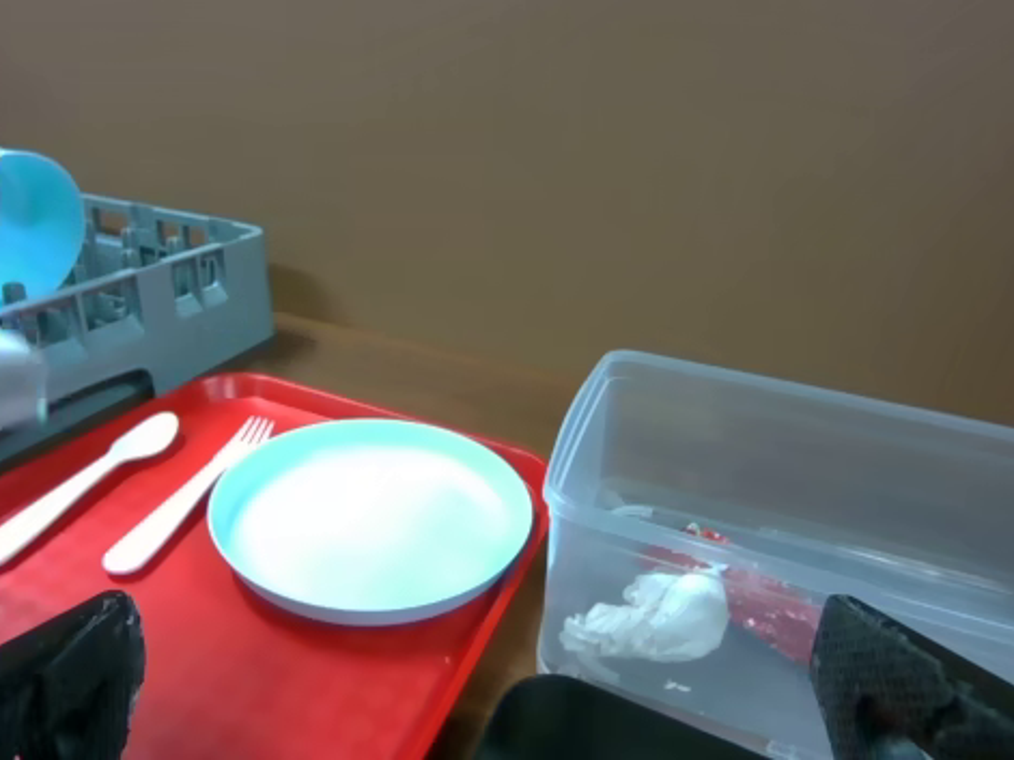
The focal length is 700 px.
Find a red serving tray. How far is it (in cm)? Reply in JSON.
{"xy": [276, 685], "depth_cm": 30.3}
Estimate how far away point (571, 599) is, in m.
0.313
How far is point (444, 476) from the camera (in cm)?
45.5
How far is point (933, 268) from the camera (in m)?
0.497
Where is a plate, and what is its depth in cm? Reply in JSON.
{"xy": [371, 513], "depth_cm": 41.8}
